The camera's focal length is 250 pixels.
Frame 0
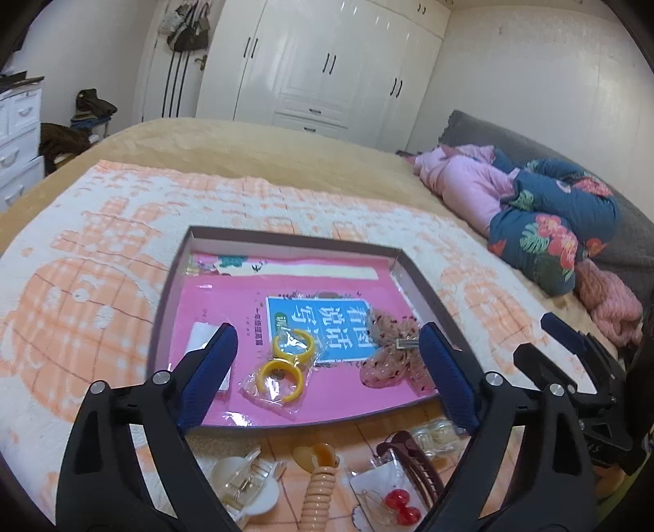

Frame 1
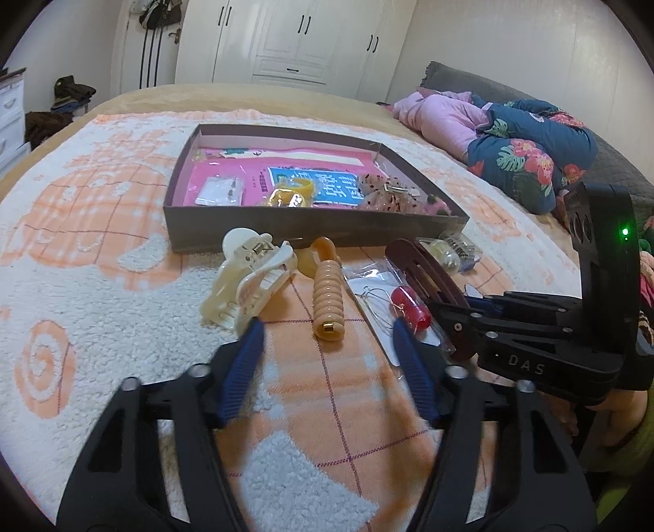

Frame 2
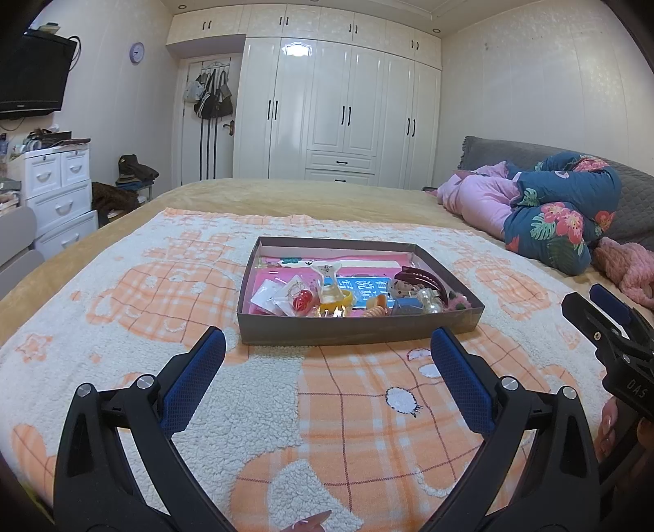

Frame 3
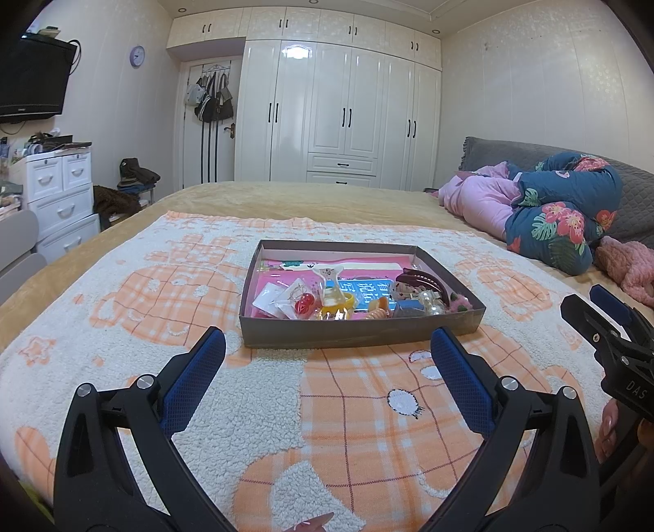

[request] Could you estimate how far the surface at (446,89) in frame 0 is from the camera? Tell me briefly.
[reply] Around 2.00 meters.
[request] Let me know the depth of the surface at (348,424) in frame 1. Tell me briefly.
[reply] Approximately 0.10 meters.
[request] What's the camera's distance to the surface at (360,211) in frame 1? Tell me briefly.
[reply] Approximately 0.19 meters.
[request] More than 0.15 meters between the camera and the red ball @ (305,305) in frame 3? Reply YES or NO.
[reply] YES
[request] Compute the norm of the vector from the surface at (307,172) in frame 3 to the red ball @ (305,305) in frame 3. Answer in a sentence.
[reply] I'd say 2.54 meters.
